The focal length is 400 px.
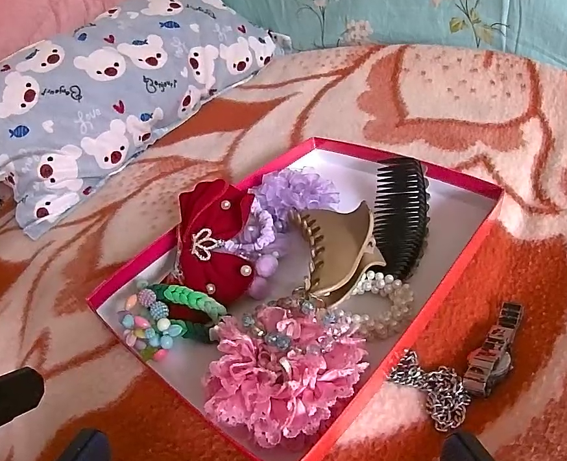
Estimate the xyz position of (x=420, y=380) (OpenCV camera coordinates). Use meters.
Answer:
(0.082, 0.086, 0.216)

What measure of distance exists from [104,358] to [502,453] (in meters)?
0.266

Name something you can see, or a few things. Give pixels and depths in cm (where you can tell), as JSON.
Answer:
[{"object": "silver chain", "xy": [440, 393]}, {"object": "red velvet bow", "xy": [209, 241], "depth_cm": 30.2}, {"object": "wristwatch", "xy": [490, 355], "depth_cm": 21.4}, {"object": "blue bear-print pillow", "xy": [108, 92], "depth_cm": 50.4}, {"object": "black comb", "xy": [402, 222], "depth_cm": 31.1}, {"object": "pink ruffled scrunchie", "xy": [285, 377], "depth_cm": 19.2}]

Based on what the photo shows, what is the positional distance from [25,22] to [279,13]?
43.8cm

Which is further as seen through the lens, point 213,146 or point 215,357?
point 213,146

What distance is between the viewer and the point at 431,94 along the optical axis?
49.7 centimetres

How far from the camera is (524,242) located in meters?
0.302

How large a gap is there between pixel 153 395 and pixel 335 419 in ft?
0.402

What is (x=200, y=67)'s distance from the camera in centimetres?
60.6

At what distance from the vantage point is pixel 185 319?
0.266 meters

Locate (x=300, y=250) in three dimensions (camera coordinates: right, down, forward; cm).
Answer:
(1.3, 1.6, 31.0)

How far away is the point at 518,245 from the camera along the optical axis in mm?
300

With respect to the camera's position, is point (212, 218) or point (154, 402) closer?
point (154, 402)

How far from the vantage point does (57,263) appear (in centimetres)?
38.2

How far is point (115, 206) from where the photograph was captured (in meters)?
0.455

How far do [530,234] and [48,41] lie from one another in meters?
0.658

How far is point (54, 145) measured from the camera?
18.50 inches

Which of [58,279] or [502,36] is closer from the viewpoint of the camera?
[58,279]
